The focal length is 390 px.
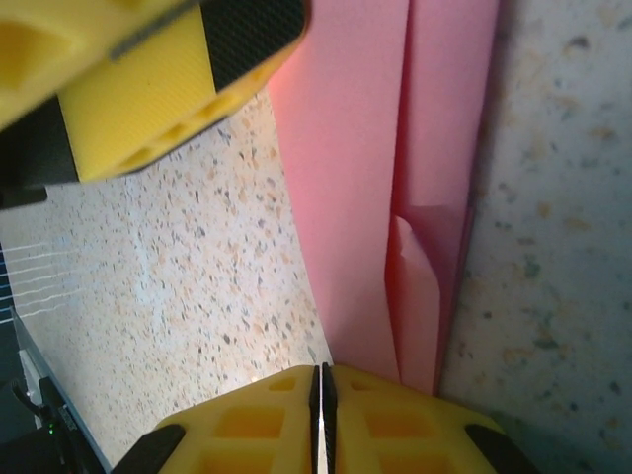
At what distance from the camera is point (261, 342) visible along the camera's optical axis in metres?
0.12

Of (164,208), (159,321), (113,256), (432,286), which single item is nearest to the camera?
(432,286)

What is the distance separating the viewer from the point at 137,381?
0.691 feet

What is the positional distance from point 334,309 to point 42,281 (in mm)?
378

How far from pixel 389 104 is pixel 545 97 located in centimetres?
2.4

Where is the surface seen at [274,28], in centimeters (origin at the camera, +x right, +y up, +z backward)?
(-0.8, 4.0, -7.1)

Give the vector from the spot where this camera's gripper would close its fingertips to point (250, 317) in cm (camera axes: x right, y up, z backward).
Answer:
(-2.2, 1.1, -2.4)

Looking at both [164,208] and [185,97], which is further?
[164,208]

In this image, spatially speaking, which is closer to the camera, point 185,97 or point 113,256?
point 185,97

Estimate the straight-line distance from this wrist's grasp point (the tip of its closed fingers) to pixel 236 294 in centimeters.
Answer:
4.2

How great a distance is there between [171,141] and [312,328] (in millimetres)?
57

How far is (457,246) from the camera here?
0.06 meters

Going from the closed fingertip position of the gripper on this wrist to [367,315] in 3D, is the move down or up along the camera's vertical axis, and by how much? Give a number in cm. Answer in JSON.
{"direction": "up", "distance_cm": 1.9}

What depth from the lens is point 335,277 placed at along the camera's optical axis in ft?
0.28

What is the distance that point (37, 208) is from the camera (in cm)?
31.1

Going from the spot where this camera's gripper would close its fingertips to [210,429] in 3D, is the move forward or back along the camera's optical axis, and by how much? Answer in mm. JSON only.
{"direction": "back", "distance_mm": 32}

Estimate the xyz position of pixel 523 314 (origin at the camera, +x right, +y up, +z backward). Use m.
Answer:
(0.033, -0.012, -0.061)

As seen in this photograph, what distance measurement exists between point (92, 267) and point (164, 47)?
7.63 inches

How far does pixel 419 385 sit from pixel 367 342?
13 millimetres

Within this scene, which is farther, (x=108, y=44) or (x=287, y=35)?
(x=287, y=35)

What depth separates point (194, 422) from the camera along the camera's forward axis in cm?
6.3

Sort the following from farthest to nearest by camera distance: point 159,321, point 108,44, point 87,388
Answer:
1. point 87,388
2. point 159,321
3. point 108,44

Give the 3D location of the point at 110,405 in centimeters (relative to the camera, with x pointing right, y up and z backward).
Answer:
(-14.4, -11.4, -26.6)

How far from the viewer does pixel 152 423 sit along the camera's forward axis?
0.21 meters

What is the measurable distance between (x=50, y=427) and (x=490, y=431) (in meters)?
0.46

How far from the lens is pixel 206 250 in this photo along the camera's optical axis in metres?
0.13

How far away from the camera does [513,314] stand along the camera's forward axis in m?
0.06
